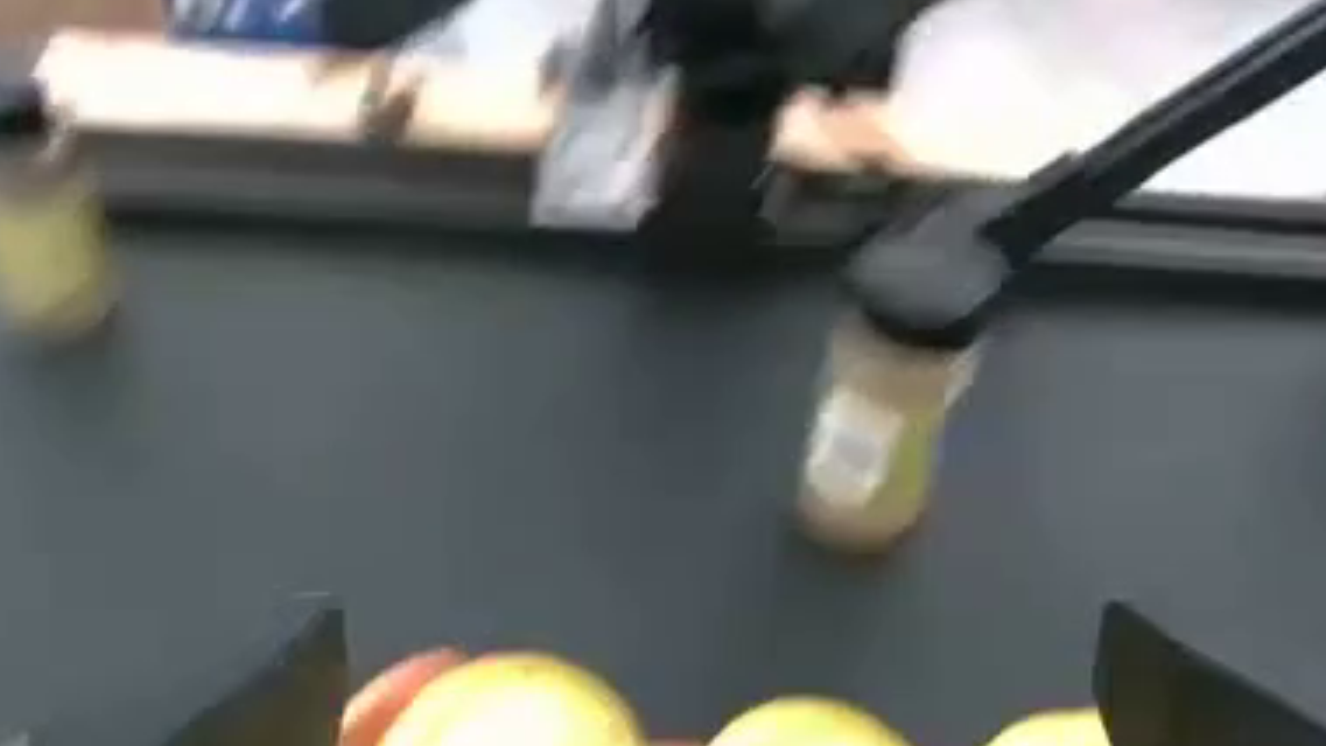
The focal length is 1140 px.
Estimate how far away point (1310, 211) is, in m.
0.572
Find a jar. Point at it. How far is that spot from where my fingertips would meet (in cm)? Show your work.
Where the fingertips would meet: at (723, 666), depth ≈ 11.0 cm
Jar: at (925, 278), depth ≈ 35.5 cm
Ahead = object depth − fingertip depth = 35.5 − 11.0 = 24.5 cm
Right of the fingertips ≈ 8.6 cm
Down from the fingertips ≈ -7.8 cm
Straight-line distance = √(ahead² + right² + down²) = √(24.5² + 8.6² + (-7.8)²) = 27.1 cm
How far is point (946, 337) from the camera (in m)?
0.352
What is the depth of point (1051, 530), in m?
0.423
